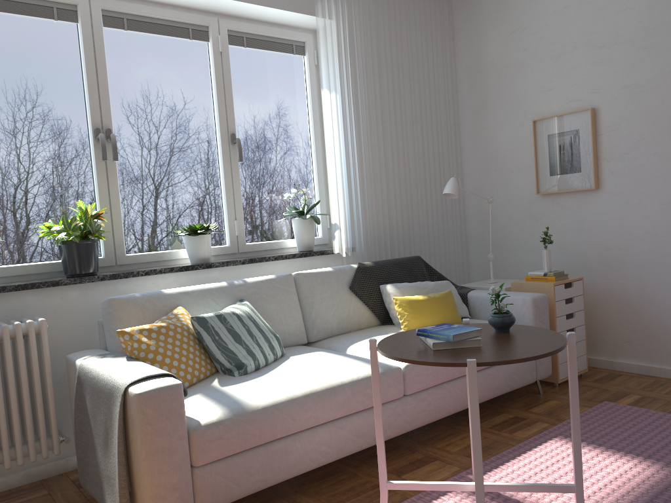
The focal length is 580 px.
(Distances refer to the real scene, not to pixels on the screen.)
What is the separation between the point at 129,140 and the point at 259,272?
41.3 inches

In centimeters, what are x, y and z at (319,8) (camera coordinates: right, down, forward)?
(-10, -161, 369)

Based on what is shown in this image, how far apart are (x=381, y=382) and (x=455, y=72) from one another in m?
2.97

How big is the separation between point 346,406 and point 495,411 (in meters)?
1.15

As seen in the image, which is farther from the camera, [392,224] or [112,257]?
[392,224]

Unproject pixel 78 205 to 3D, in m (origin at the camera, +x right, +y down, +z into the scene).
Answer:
(-1.30, -0.28, 2.93)

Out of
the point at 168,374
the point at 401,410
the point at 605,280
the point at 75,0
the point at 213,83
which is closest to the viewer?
the point at 168,374

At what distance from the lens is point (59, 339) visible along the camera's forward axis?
2816mm

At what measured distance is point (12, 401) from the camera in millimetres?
2498

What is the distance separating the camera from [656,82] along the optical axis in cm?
347

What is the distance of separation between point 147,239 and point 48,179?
0.60m

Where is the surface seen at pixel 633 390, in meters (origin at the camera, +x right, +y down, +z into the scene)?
(1.74, 0.75, 3.40)

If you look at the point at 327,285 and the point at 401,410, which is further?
the point at 327,285

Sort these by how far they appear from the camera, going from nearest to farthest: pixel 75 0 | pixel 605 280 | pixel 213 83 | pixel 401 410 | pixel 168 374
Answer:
pixel 168 374 < pixel 401 410 < pixel 75 0 < pixel 213 83 < pixel 605 280

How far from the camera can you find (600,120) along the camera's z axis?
12.3 ft

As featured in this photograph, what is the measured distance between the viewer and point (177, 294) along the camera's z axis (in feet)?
9.32

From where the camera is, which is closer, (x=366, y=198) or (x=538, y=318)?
(x=538, y=318)

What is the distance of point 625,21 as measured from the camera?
357 centimetres

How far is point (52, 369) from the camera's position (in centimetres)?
280

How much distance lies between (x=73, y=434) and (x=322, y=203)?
2120 millimetres

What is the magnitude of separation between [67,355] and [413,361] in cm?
173

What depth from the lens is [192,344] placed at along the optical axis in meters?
2.57

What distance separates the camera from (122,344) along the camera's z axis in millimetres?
2424
